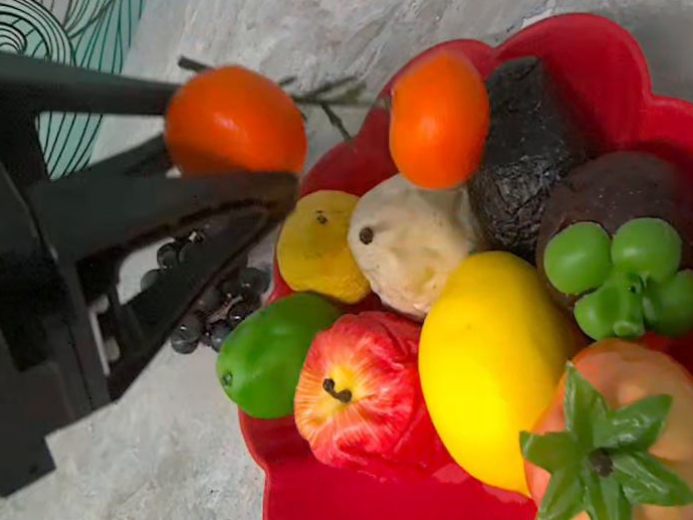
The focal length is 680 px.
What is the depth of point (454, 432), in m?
0.250
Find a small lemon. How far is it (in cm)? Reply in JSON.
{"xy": [316, 267], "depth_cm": 33.3}
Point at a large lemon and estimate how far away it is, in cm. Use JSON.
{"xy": [497, 338], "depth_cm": 24.9}
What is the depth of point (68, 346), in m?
0.165
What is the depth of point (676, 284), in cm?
22.1
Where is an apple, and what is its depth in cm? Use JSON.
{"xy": [364, 421], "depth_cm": 27.3}
